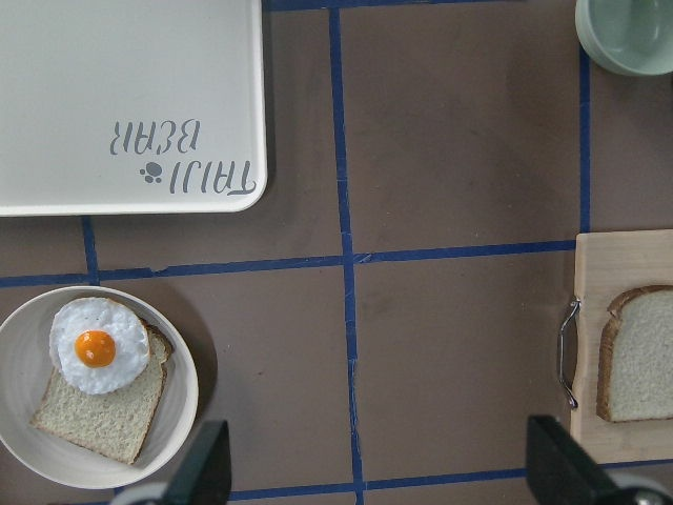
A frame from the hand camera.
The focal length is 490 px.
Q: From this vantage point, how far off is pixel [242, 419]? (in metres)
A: 0.490 metres
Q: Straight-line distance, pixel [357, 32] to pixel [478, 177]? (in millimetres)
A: 177 millimetres
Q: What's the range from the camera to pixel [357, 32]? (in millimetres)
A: 447 millimetres
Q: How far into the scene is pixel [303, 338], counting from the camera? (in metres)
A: 0.482 metres
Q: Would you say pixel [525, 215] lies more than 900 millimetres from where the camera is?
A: No
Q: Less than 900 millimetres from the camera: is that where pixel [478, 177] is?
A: Yes
